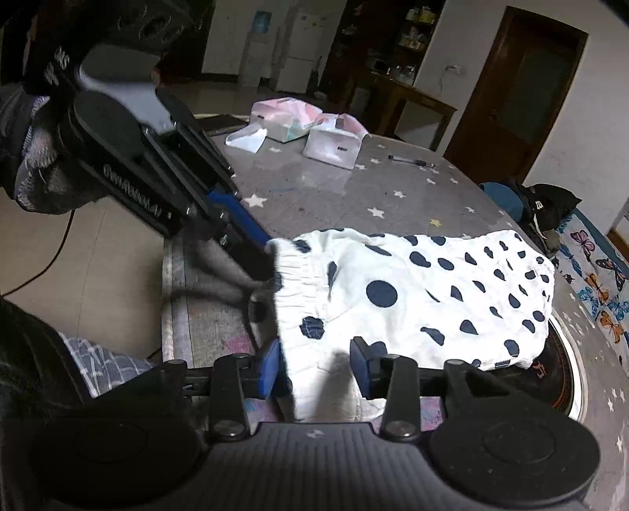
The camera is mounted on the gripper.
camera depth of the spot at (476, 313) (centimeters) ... 27
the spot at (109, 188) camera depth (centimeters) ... 9
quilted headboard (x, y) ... quilted headboard not visible
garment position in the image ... (433, 298)
